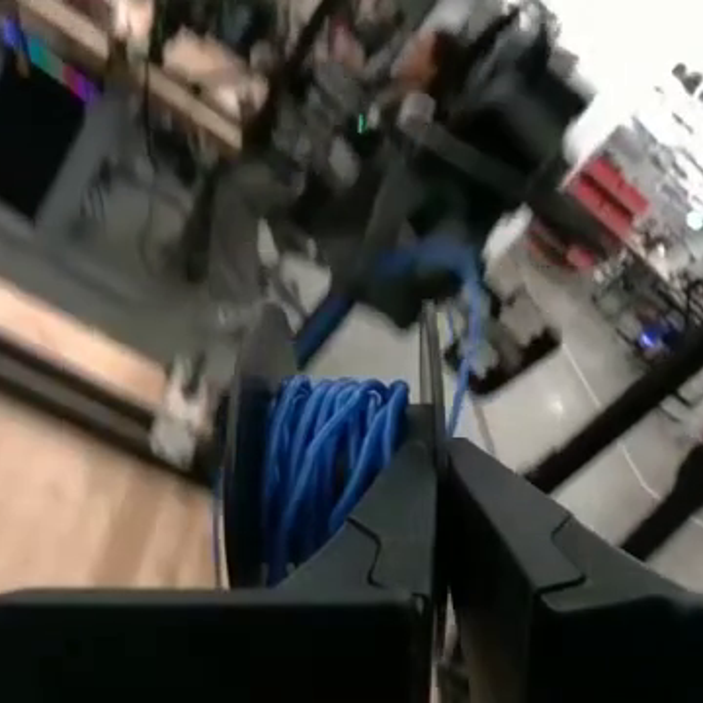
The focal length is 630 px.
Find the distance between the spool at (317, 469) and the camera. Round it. About 11 cm
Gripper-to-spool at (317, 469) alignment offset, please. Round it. 2 cm left, then 0 cm down
